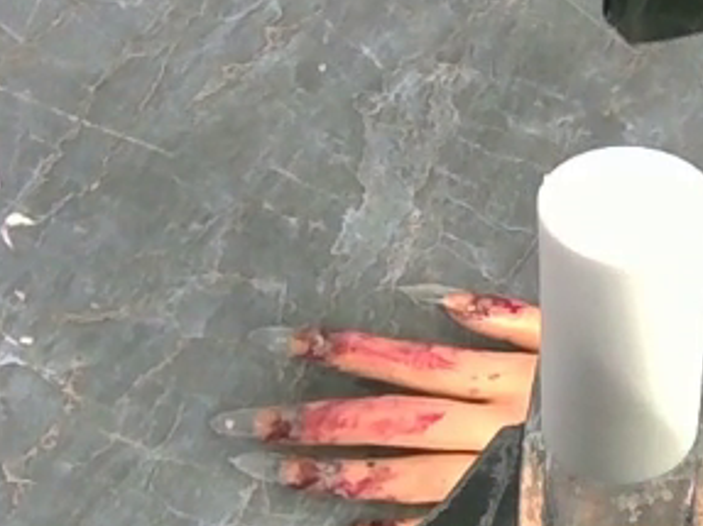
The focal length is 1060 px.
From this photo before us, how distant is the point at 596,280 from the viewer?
8.5 cm

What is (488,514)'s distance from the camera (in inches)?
4.26

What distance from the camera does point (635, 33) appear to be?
120mm

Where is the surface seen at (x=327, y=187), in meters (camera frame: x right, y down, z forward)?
(-0.007, -0.028, 0.418)

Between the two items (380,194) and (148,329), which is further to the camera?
(380,194)

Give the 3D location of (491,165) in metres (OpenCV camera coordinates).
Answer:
(0.057, -0.040, 0.431)

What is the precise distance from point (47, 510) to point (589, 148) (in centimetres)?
24.2

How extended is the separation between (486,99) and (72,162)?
156 mm

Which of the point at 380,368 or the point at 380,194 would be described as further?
the point at 380,194

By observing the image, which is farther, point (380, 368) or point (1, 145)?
point (1, 145)

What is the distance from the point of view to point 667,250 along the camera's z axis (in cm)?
8.3

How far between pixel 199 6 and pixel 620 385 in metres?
0.37

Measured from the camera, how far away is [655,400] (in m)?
0.09

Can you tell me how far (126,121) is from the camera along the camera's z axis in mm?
417

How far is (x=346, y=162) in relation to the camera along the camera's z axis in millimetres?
423

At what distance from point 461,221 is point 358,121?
5.6cm

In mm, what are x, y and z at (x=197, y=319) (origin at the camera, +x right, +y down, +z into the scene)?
(-51, 20, 395)

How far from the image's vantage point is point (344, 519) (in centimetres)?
37.7

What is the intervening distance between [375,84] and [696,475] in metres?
0.35

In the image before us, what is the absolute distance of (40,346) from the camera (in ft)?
1.26

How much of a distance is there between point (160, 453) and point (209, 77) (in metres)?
0.14
